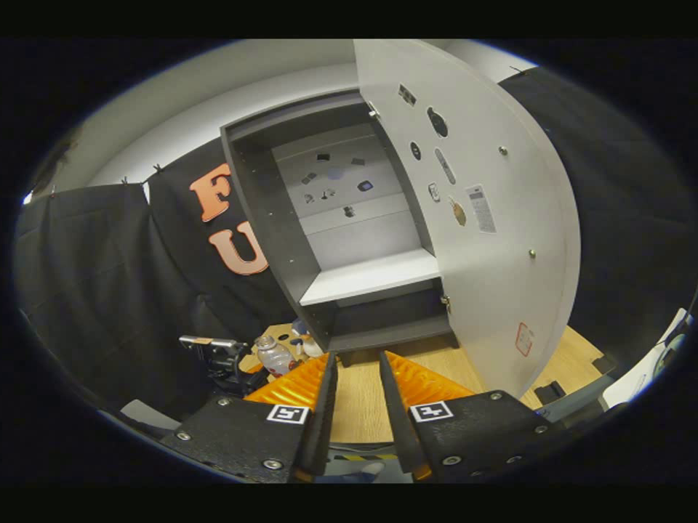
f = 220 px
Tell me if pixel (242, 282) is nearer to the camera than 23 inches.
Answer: no
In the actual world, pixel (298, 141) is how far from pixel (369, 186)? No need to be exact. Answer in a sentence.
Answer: That's roughly 14 inches.
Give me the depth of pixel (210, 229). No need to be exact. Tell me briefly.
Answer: Roughly 37 inches.
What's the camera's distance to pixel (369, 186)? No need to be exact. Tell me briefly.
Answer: Roughly 30 inches.
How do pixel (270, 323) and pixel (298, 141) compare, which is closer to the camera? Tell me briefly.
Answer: Looks like pixel (298, 141).
